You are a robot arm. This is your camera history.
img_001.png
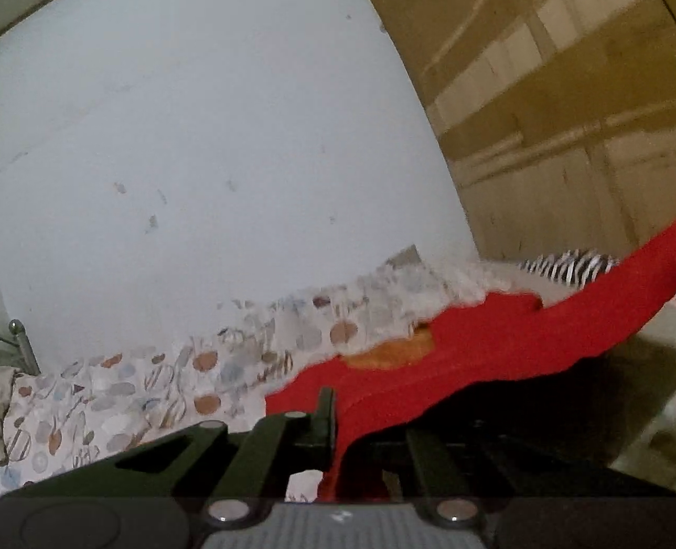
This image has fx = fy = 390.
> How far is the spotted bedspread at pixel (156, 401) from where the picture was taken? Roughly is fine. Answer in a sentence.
Seen from the camera, the spotted bedspread at pixel (156, 401) lies at a depth of 2 feet.
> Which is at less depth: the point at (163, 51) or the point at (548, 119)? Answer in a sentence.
Between the point at (163, 51) and the point at (548, 119), the one closer to the camera is the point at (548, 119).
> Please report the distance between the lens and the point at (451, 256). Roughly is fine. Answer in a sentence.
The camera is separated from the point at (451, 256) by 6 feet.
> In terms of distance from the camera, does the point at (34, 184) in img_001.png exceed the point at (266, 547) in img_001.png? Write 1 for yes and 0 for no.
1
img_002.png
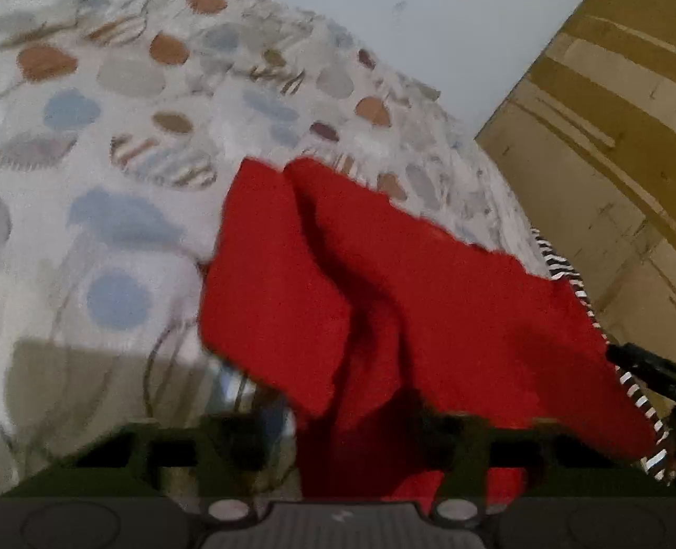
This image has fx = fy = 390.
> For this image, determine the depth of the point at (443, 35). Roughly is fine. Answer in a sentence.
In camera coordinates, the point at (443, 35) has a depth of 4 feet.
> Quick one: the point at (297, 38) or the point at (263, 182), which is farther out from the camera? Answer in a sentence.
Given the point at (263, 182) and the point at (297, 38), the farther one from the lens is the point at (297, 38).
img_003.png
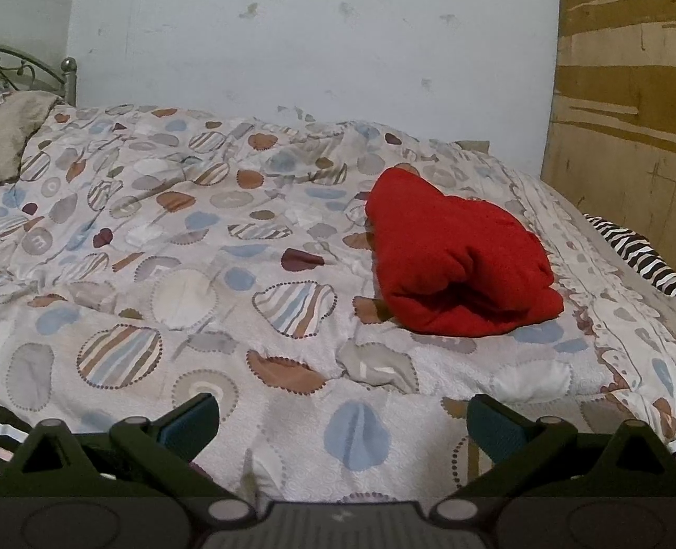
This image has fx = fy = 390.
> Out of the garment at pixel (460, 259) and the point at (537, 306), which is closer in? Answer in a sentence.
Looking at the garment at pixel (460, 259) and the point at (537, 306), what sits nearer the lens is the garment at pixel (460, 259).
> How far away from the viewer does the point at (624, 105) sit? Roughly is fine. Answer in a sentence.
The point at (624, 105) lies at roughly 3 feet from the camera.
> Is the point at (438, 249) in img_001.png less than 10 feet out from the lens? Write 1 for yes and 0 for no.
1
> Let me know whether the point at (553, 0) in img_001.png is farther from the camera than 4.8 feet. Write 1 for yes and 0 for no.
0
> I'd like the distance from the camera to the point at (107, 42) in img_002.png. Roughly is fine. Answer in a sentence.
From the lens, the point at (107, 42) in img_002.png is about 1 foot away.
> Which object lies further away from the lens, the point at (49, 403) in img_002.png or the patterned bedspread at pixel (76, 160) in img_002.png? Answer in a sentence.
Between the point at (49, 403) in img_002.png and the patterned bedspread at pixel (76, 160) in img_002.png, the greater distance from the camera belongs to the patterned bedspread at pixel (76, 160) in img_002.png.
